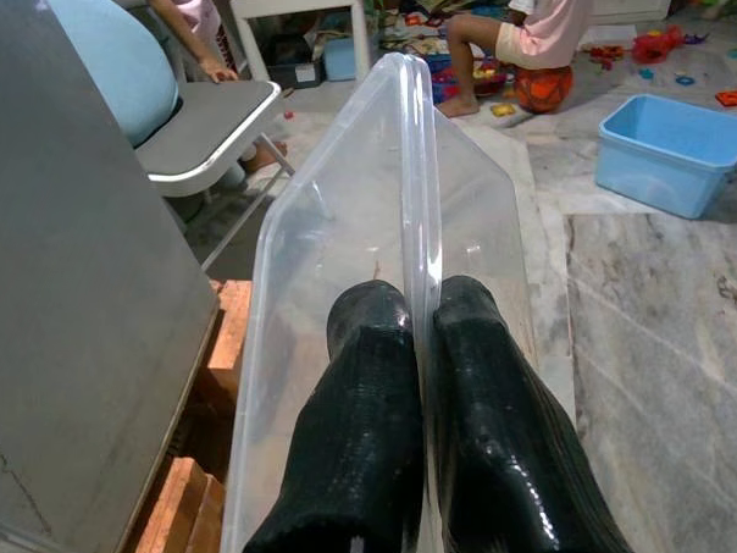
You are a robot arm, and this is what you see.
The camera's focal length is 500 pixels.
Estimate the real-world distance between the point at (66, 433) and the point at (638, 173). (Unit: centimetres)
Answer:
130 centimeters
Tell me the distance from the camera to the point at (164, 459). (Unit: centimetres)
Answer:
75 centimeters
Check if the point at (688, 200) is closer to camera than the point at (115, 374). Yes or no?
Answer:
No
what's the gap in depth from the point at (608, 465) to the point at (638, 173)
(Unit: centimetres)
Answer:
38 centimeters
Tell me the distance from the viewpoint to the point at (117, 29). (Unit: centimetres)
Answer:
96 centimeters
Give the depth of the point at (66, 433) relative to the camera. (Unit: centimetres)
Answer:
57 centimeters
